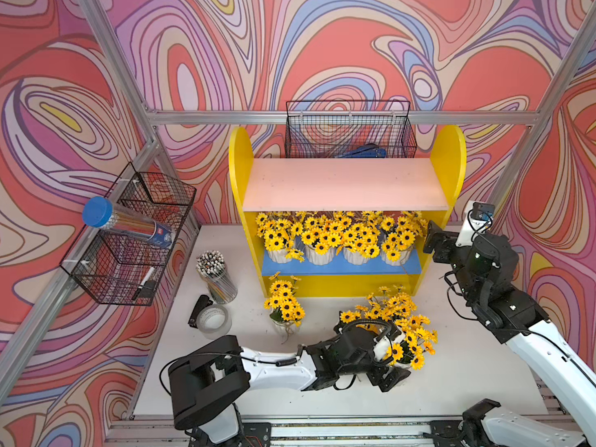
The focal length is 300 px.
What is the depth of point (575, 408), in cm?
42.3
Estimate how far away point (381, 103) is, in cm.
90.8
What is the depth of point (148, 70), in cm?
81.9
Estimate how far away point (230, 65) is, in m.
0.824
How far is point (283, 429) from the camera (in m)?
0.770
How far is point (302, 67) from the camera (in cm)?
82.4
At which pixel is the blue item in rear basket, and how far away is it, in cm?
(372, 150), 89.6 cm
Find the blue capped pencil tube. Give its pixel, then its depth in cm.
(101, 213), 62.5 cm
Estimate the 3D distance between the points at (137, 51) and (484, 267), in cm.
98.1
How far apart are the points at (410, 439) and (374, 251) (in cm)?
48.6
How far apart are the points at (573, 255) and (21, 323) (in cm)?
125.0
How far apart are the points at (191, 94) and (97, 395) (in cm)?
84.4
